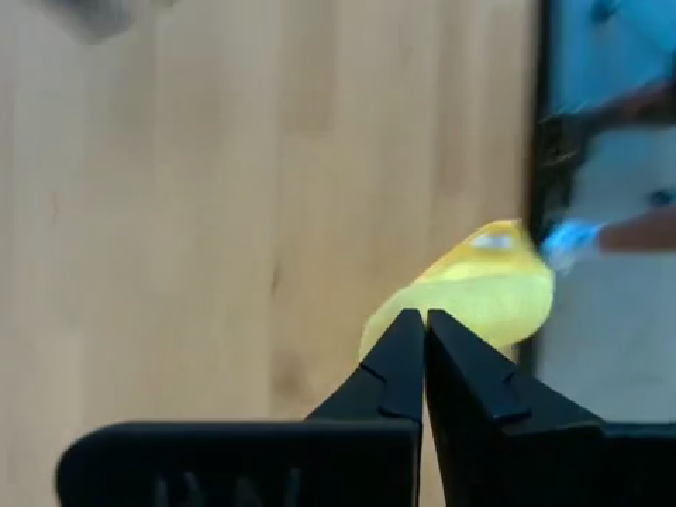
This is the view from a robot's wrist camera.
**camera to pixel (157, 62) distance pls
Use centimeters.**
Approximately 36.7 centimeters.

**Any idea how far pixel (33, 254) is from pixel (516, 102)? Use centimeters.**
About 42.7 centimeters, straight-line.

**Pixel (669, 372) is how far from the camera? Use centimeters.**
Roughly 150.1 centimeters.

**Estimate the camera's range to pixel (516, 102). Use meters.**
Close to 0.423 meters.

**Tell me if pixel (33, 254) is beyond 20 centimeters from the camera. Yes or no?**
yes

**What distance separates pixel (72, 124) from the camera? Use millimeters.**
Roughly 359 millimeters.

